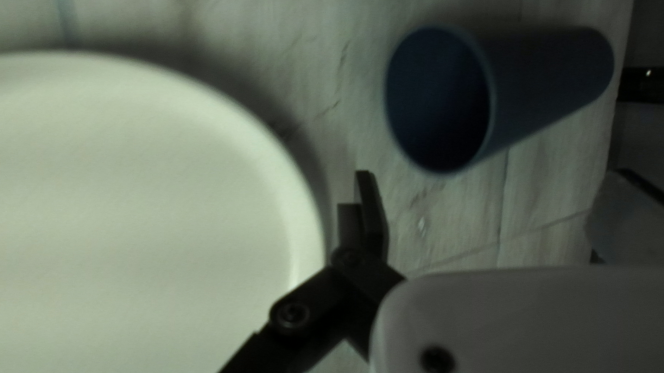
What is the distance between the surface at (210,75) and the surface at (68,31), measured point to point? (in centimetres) around 6.7 cm
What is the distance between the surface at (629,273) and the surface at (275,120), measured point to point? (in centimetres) around 19.0 cm
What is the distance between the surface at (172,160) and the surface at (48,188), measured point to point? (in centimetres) around 5.9 cm
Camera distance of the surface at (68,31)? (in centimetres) around 17.8 cm
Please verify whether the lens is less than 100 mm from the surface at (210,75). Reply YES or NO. NO
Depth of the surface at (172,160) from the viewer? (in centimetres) around 20.7 cm
